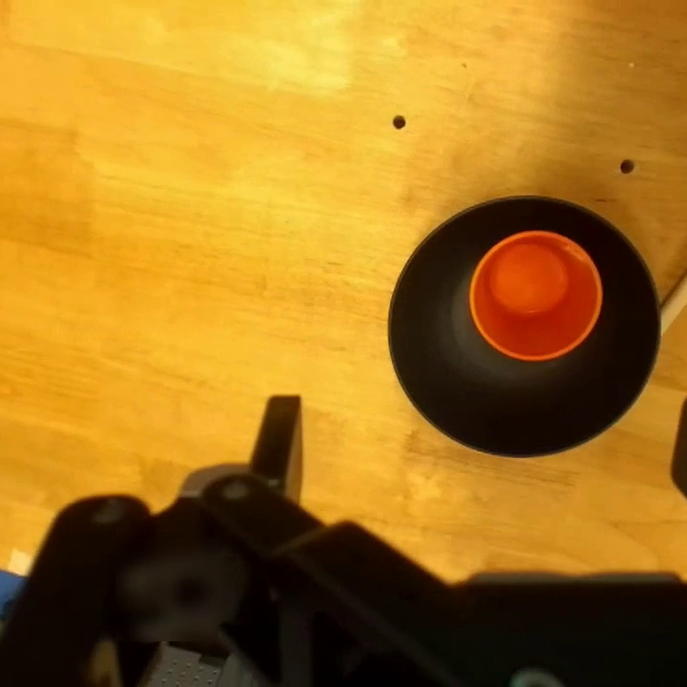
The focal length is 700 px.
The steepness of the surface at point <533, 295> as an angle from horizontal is 2°.
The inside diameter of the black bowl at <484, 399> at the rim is 0.162 m.
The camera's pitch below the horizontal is 73°.
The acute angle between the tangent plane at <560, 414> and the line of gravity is 26°.
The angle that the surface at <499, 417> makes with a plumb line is 24°.
